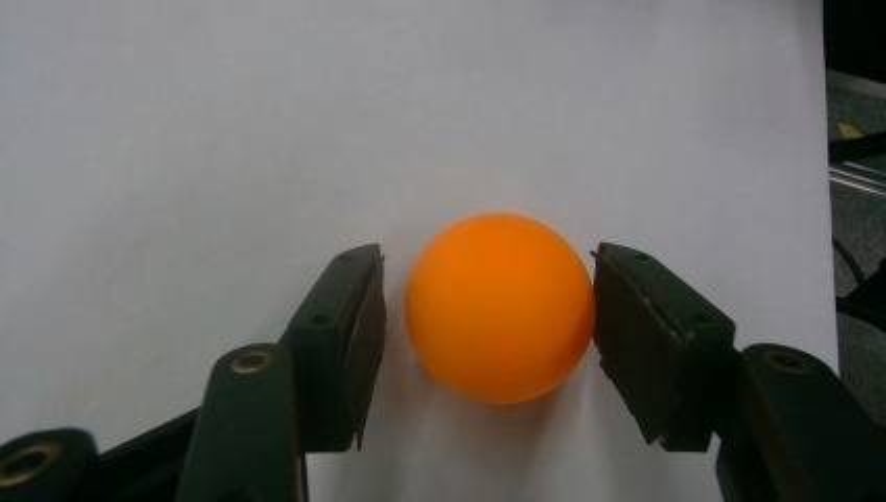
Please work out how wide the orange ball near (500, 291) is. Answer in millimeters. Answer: 35 millimeters
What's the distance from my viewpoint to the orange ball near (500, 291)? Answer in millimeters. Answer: 86 millimeters
